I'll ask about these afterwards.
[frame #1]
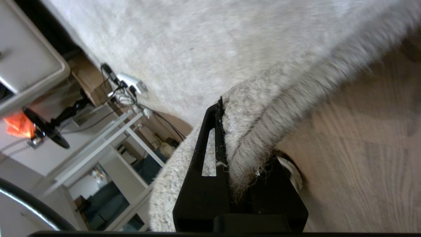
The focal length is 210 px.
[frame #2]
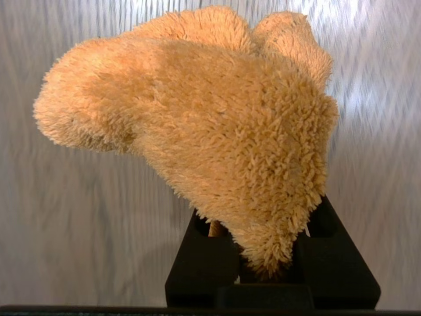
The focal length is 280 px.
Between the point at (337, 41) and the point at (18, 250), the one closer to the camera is the point at (337, 41).
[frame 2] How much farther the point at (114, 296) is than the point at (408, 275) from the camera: 6.7 centimeters.
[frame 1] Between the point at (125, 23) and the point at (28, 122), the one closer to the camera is the point at (125, 23).
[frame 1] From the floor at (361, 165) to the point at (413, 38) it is 21.9 centimeters.
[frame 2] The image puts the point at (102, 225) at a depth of 26.8 centimeters.
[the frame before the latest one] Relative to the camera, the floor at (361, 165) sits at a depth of 34.2 centimeters.
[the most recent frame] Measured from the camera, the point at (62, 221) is 27.4 centimeters away.
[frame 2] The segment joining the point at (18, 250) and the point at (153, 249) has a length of 13.9 centimeters.
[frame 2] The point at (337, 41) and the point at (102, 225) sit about 24.7 centimeters from each other.
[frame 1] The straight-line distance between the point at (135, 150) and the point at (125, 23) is 164.8 centimeters.
